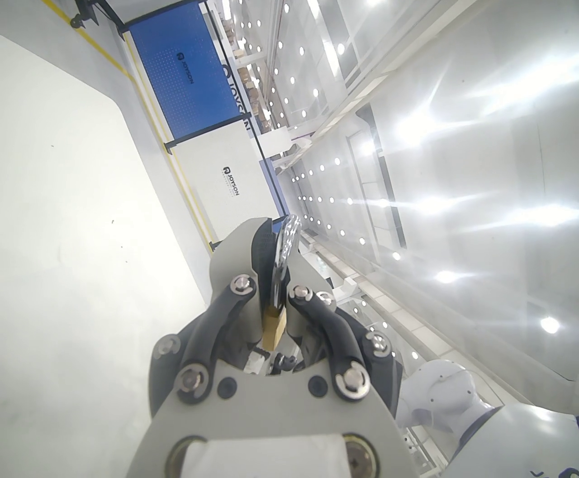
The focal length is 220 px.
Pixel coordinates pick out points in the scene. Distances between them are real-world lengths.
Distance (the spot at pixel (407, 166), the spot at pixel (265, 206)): 4.48 m.
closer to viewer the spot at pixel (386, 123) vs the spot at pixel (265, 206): The spot at pixel (265, 206).
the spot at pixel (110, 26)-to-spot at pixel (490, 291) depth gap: 2.38 m.
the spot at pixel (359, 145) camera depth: 7.02 m.
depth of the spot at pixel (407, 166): 5.49 m.
